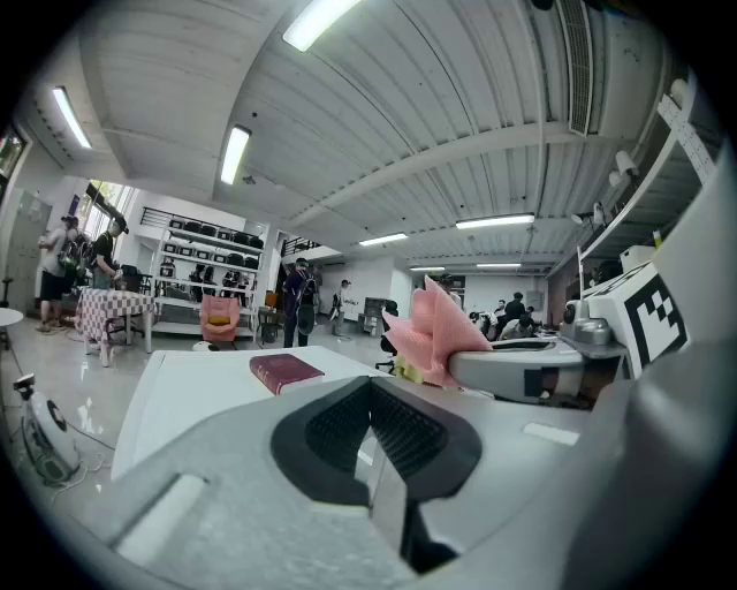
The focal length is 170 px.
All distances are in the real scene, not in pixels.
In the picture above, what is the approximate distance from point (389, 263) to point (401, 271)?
0.564 metres

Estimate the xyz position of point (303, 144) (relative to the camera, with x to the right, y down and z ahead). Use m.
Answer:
(-0.831, -1.904, 1.777)

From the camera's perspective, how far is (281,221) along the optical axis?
3969 mm

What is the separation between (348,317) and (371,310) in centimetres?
83.1

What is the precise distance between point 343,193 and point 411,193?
3.746 feet

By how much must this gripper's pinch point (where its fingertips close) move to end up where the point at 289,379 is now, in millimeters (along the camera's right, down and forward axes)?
(-231, 199, 332)

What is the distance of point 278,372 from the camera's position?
468 mm

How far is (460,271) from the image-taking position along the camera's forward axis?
5428 mm

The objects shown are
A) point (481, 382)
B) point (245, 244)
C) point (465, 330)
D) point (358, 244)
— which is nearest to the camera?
point (481, 382)

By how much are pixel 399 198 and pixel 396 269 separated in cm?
285.2

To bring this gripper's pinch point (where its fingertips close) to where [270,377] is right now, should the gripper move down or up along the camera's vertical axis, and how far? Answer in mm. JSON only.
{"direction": "down", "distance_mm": 199}

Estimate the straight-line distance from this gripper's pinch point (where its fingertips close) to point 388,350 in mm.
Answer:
2813

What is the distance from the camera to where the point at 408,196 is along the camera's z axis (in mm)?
2765

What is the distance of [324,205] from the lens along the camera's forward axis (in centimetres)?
305.9

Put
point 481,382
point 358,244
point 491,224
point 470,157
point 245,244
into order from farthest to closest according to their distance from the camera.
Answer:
point 358,244, point 245,244, point 491,224, point 470,157, point 481,382

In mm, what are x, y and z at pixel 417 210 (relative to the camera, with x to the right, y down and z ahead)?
(973, -1593, 3157)

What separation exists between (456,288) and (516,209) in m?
3.360

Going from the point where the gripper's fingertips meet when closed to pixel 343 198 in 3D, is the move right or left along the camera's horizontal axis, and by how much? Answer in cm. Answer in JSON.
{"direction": "left", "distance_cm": 42.1}

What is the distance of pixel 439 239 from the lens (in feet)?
13.610

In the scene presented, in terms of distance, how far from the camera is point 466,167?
6.102 feet

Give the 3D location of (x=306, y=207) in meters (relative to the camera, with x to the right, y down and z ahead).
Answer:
(-1.322, -1.820, 3.460)

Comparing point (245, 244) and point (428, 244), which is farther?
point (428, 244)

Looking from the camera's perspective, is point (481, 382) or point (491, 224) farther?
point (491, 224)

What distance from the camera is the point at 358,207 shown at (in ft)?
10.924

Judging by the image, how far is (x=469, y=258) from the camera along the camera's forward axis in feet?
16.332

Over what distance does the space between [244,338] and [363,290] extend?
3703 millimetres

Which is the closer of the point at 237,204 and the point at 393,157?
the point at 393,157
